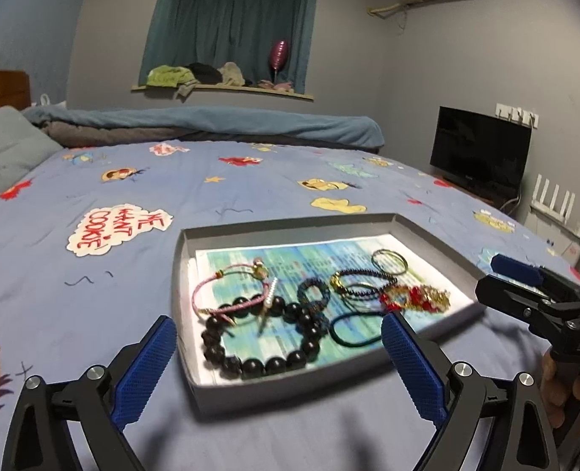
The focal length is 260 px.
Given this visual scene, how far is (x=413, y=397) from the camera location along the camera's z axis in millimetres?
73

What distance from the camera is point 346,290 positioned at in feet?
0.780

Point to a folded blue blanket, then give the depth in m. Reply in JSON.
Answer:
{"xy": [203, 124], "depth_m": 0.999}

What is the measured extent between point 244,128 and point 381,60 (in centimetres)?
208.4

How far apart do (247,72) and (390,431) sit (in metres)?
2.999

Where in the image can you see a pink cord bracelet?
(212, 284)

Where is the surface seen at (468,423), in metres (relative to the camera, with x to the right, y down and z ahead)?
(0.047, 0.048, 0.042)

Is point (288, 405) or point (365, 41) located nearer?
point (288, 405)

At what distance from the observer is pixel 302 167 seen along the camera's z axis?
0.731m

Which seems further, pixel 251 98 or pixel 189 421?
pixel 251 98

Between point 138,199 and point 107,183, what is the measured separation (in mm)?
153

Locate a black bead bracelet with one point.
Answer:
(258, 366)

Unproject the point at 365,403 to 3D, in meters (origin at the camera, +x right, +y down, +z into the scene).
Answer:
(0.049, 0.106, 0.135)

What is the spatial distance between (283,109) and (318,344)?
92.29 inches

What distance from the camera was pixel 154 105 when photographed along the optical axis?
176.6 centimetres

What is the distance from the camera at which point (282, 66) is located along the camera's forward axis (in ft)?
7.744

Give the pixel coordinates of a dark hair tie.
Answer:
(354,331)

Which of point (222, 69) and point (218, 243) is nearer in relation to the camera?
point (218, 243)

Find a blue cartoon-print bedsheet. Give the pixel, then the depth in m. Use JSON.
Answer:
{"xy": [68, 286], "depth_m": 0.186}

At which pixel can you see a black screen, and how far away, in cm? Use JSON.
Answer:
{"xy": [479, 155], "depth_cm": 120.9}

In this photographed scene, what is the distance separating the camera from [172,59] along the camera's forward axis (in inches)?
77.14

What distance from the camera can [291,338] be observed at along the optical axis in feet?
0.602

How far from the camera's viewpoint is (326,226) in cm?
32.3
